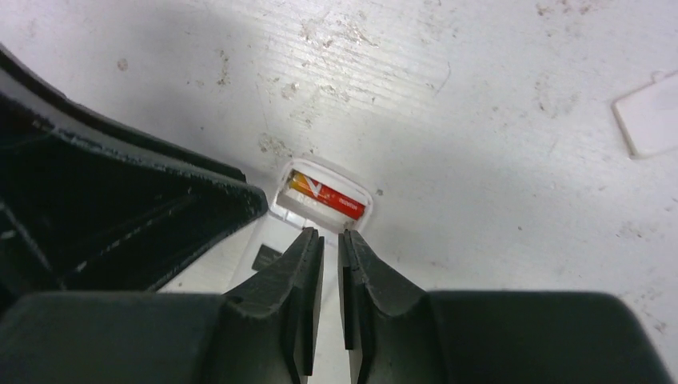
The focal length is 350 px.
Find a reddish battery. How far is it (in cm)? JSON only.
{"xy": [302, 183], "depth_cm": 19.1}
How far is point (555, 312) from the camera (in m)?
0.03
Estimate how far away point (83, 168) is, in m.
0.11
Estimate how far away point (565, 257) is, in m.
0.20
